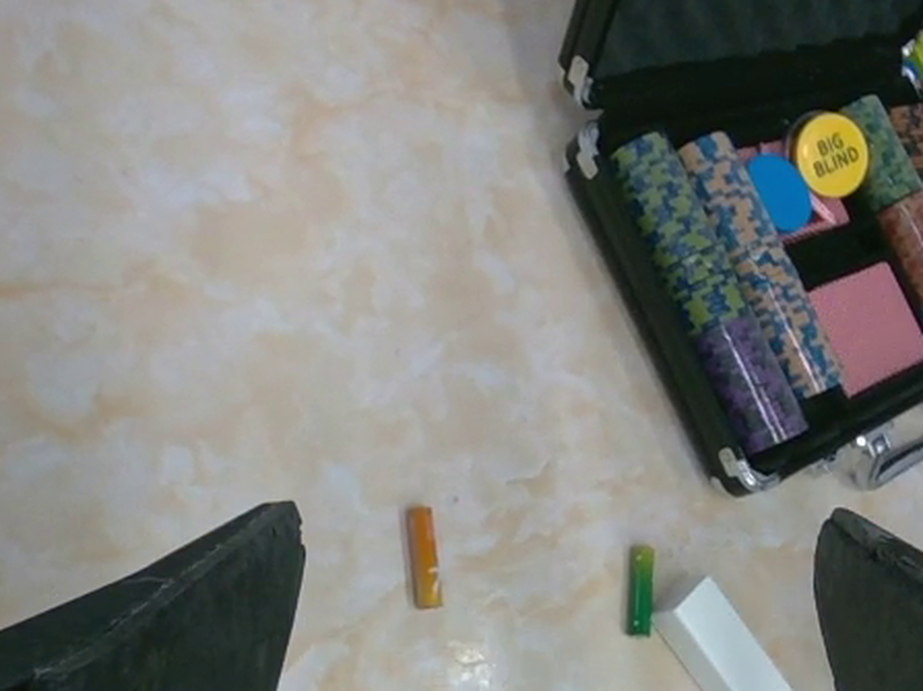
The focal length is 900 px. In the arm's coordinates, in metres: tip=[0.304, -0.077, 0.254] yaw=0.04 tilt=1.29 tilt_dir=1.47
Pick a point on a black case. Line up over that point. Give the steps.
Black case: pixel (744, 19)
Going straight down, the gripper lands at: (277, 671)
Gap right in the image ~ 0.200 m
Gap up in the image ~ 0.356 m
Image right, in the arm's axes = (cos(yaw), sin(yaw)) = (cos(0.04), sin(0.04)) = (0.999, 0.040)
Image up, in the arm's axes = (-sin(yaw), cos(yaw)) = (-0.040, 0.999)
Move = gap right * image right + gap up * image up = 0.200 * (0.999, 0.040) + 0.356 * (-0.040, 0.999) = (0.186, 0.364) m
New position = tip + move = (0.304, -0.077) + (0.186, 0.364) = (0.490, 0.287) m
Distance to move = sqrt(0.186**2 + 0.364**2) = 0.409 m
Lined up already (within 0.02 m)? 0.409 >= 0.02, so no
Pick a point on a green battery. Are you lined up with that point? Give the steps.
Green battery: pixel (641, 601)
Going straight down, the gripper lands at: (277, 671)
Gap right in the image ~ 0.165 m
Gap up in the image ~ 0.040 m
Image right, in the arm's axes = (cos(yaw), sin(yaw)) = (cos(0.04), sin(0.04)) = (0.999, 0.040)
Image up, in the arm's axes = (-sin(yaw), cos(yaw)) = (-0.040, 0.999)
Move = gap right * image right + gap up * image up = 0.165 * (0.999, 0.040) + 0.040 * (-0.040, 0.999) = (0.163, 0.047) m
New position = tip + move = (0.304, -0.077) + (0.163, 0.047) = (0.467, -0.030) m
Distance to move = sqrt(0.163**2 + 0.047**2) = 0.170 m
Lined up (within 0.02 m)? 0.170 >= 0.02, so no
